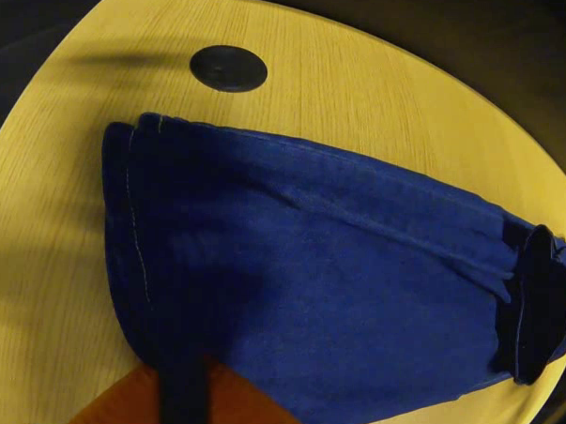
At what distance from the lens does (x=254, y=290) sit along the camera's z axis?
14.9 centimetres

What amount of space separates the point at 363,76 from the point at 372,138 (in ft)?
0.237

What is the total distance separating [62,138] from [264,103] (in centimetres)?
13.2

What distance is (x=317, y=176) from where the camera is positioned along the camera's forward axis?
6.72 inches

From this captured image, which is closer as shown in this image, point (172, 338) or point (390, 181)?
point (172, 338)

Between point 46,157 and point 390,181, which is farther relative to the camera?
point 390,181

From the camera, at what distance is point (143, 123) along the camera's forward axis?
0.502ft

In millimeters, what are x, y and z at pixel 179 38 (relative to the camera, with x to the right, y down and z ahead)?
(-67, -155, 188)

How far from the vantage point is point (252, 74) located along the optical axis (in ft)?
0.637

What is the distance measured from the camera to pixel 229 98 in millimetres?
183

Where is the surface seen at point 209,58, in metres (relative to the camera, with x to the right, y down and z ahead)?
(-0.044, -0.128, 0.189)

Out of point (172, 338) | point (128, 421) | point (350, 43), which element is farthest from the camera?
point (350, 43)

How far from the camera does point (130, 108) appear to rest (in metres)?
0.161

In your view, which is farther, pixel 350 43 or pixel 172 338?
pixel 350 43

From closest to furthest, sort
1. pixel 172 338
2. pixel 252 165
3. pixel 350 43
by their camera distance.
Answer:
pixel 172 338
pixel 252 165
pixel 350 43

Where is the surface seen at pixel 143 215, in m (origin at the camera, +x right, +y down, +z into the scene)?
(-0.071, 0.002, 0.141)

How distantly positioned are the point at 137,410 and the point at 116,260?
8.4 cm

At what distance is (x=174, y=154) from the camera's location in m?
0.152

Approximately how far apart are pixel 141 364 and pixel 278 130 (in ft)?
0.564

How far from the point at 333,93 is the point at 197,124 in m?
0.113

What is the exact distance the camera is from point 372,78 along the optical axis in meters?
0.232

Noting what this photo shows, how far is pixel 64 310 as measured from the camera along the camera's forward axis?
0.113 metres

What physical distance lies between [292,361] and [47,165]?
187 mm
